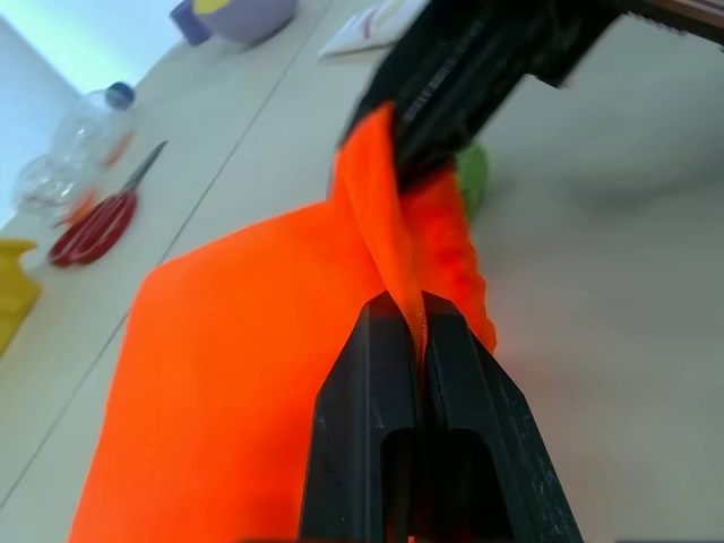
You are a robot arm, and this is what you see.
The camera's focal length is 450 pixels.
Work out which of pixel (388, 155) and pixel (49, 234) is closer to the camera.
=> Pixel (388, 155) is the nearer one.
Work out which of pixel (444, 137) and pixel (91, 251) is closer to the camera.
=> Pixel (444, 137) is the nearer one.
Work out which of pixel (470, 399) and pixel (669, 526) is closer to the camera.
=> Pixel (470, 399) is the nearer one.
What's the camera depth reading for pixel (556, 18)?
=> That's 0.10 meters.
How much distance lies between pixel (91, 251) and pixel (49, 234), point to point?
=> Around 0.13 meters, point to point.
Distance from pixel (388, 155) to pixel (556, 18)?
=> I get 0.05 meters.
